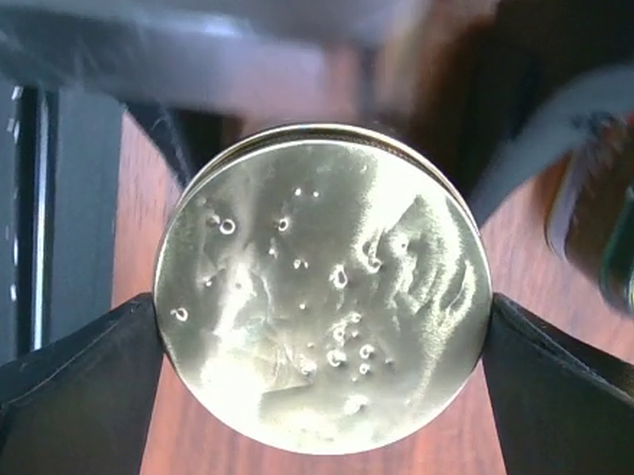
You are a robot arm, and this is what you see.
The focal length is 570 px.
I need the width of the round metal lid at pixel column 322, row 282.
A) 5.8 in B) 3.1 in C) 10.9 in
B)
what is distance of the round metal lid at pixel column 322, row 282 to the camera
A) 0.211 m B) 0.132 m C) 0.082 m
B)
